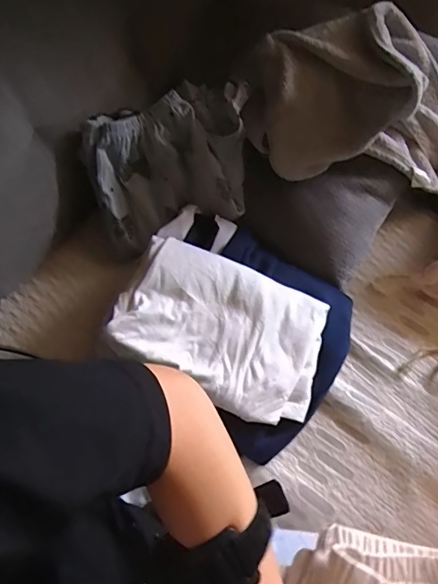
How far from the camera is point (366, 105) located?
53.6 cm

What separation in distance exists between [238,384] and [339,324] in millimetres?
157

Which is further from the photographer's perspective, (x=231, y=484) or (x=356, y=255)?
(x=356, y=255)

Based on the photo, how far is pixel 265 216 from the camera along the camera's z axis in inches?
24.56

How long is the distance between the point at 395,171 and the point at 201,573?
1.786 ft

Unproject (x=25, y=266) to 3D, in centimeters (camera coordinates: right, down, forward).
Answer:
(-26.1, -3.4, 61.3)

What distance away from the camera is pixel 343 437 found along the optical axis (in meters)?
0.53

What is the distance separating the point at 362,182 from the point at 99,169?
0.35 metres

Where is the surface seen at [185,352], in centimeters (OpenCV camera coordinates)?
(-3.7, 6.7, 49.8)

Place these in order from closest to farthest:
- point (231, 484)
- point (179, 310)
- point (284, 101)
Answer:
point (231, 484) < point (179, 310) < point (284, 101)

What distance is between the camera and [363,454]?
51.8 centimetres

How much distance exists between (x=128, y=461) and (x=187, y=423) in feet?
0.16

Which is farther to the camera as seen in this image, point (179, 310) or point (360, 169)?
point (360, 169)

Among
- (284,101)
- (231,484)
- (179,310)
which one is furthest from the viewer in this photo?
(284,101)

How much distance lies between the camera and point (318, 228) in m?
0.61

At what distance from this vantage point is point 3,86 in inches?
15.99

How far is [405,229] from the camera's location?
2.226ft

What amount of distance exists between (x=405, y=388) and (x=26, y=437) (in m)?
0.49

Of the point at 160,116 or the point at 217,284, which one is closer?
the point at 217,284

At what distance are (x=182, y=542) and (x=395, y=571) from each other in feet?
0.71

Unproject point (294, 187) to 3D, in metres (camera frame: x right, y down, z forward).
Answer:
(0.101, -0.141, 0.608)

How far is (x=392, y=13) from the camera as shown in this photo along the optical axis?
1.937 feet

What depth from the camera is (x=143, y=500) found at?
1.608ft
